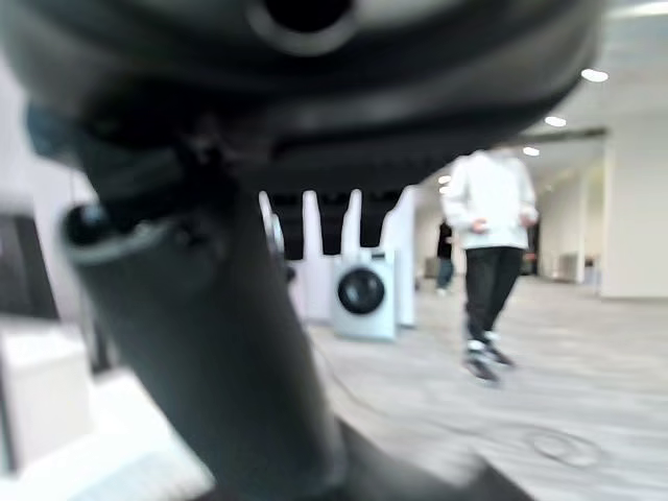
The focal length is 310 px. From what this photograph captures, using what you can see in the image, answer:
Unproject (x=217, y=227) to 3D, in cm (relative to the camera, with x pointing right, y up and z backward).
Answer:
(-2.6, 0.8, -7.1)

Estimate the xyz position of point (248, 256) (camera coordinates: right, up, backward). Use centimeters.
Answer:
(-2.0, 0.1, -7.6)

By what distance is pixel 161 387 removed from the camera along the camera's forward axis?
0.256 ft

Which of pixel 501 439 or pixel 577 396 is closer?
pixel 501 439

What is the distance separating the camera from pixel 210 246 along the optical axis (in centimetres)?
7.1

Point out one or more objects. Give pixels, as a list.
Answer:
- washing machine [362, 299]
- person [490, 261]

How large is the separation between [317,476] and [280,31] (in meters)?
0.101

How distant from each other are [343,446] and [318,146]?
0.345ft

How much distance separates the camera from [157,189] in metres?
0.063

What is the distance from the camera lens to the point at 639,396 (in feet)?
4.357

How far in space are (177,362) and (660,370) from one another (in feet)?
7.520

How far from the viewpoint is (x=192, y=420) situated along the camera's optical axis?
83 millimetres

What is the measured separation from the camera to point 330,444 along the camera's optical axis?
8.7 centimetres

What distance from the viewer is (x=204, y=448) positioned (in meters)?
0.086

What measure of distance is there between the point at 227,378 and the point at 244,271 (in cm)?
2.8

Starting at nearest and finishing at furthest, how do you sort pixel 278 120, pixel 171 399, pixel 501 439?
pixel 278 120
pixel 171 399
pixel 501 439

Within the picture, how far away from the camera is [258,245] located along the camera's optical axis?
7.8 cm

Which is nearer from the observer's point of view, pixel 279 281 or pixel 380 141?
pixel 380 141
